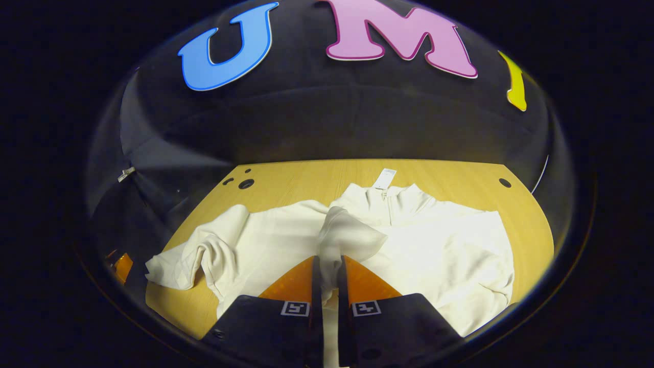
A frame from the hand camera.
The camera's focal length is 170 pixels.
The real-world distance between the cream garment at (439, 245) and the wooden table at (307, 181) is approximately 0.37 metres.
In camera coordinates, the cream garment at (439, 245) has a depth of 0.22 metres.
Measured from the camera, the spot at pixel (403, 78) is 0.26 metres away.
